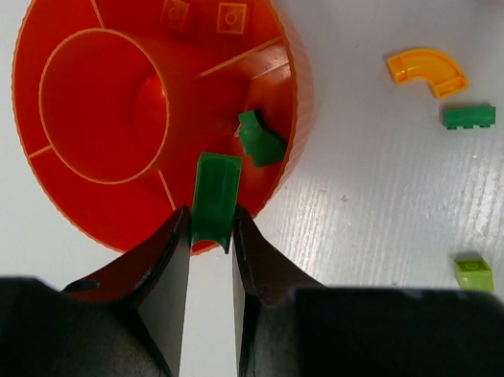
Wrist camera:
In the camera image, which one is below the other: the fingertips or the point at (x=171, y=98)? the fingertips
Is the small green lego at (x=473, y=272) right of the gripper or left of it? right
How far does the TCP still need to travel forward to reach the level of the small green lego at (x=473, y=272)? 0.9 cm
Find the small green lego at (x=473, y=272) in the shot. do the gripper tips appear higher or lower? higher
